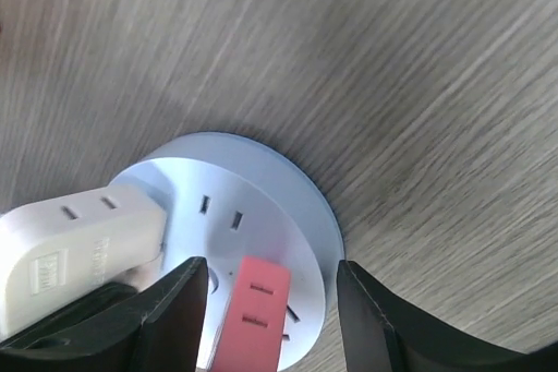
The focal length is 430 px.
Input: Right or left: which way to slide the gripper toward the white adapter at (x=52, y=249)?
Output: Left.
